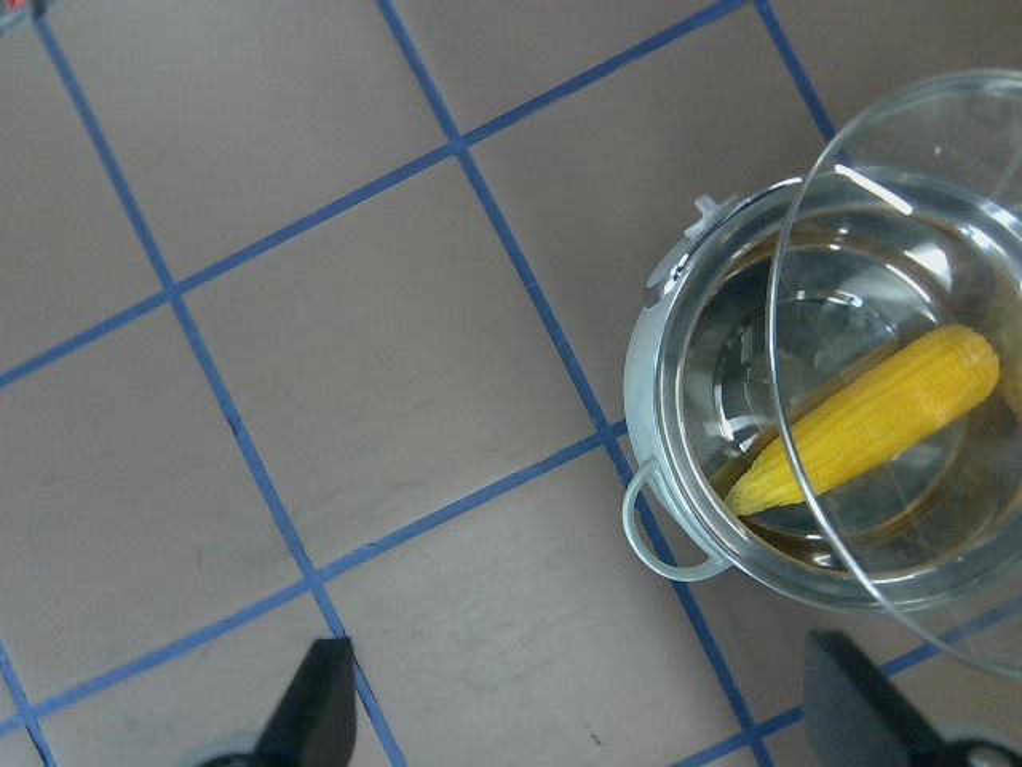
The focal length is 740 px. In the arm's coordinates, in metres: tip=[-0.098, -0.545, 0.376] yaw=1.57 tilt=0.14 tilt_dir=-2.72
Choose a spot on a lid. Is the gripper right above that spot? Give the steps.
Lid: at (896, 272)
Spot straight below the gripper: (563, 476)
Error right in the image ≈ 0.209 m
Error up in the image ≈ 0.133 m
Image right, in the arm's axes = (cos(yaw), sin(yaw)) = (cos(1.57), sin(1.57)) = (0.001, 1.000)
Image up, in the arm's axes = (-sin(yaw), cos(yaw)) = (-1.000, 0.001)
Move = error right × image right + error up × image up = 0.209 × (0.001, 1.000) + 0.133 × (-1.000, 0.001) = (-0.133, 0.209) m
New position = tip + move = (-0.098, -0.545) + (-0.133, 0.209) = (-0.231, -0.336) m
Length of the move = √((-0.133)² + 0.209²) = 0.248 m
Lined up (within 0.02 m)? 0.248 ≥ 0.02, so no
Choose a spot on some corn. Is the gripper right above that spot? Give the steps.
Corn: at (928, 384)
Spot straight below the gripper: (563, 476)
Error right in the image ≈ 0.215 m
Error up in the image ≈ 0.062 m
Image right, in the arm's axes = (cos(yaw), sin(yaw)) = (cos(1.57), sin(1.57)) = (0.001, 1.000)
Image up, in the arm's axes = (-sin(yaw), cos(yaw)) = (-1.000, 0.001)
Move = error right × image right + error up × image up = 0.215 × (0.001, 1.000) + 0.062 × (-1.000, 0.001) = (-0.062, 0.215) m
New position = tip + move = (-0.098, -0.545) + (-0.062, 0.215) = (-0.160, -0.330) m
Length of the move = √((-0.062)² + 0.215²) = 0.224 m
Lined up (within 0.02 m)? 0.224 ≥ 0.02, so no
